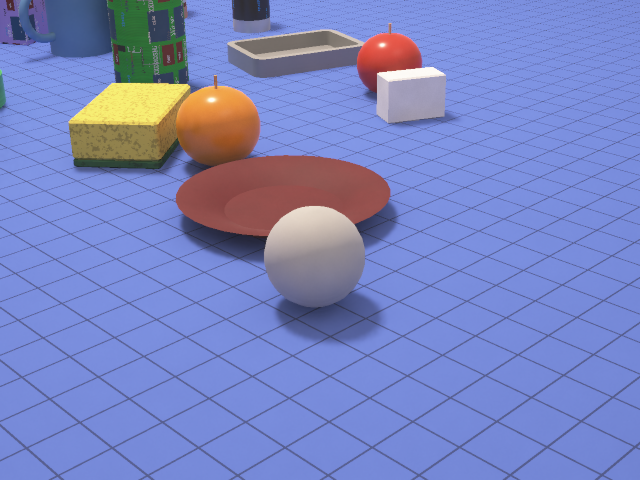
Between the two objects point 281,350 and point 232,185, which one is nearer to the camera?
point 281,350

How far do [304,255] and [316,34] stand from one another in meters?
0.62

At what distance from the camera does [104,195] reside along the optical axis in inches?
27.88

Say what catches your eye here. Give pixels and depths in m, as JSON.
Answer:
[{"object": "sponge", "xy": [128, 126], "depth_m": 0.743}, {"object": "ball", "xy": [314, 256], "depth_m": 0.516}]

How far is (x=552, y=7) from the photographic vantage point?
128.5 cm

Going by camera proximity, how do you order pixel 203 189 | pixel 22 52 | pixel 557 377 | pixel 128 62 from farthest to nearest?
pixel 22 52 → pixel 128 62 → pixel 203 189 → pixel 557 377

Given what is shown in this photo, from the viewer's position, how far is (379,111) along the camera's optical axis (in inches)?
33.96

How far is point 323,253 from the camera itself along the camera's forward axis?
51.7cm

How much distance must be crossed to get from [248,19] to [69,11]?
21.7cm

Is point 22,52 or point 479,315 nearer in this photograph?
point 479,315

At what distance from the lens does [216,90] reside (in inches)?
29.01

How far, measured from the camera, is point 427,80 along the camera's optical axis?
0.84m

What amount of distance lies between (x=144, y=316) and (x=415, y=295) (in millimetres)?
155

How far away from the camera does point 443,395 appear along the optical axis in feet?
1.54

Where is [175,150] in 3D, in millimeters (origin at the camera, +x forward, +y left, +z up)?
(795, 118, 73)

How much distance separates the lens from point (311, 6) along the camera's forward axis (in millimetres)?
1316

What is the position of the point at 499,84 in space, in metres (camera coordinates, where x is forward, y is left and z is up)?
(0.956, -0.177, 0.153)

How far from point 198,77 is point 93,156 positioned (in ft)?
0.87
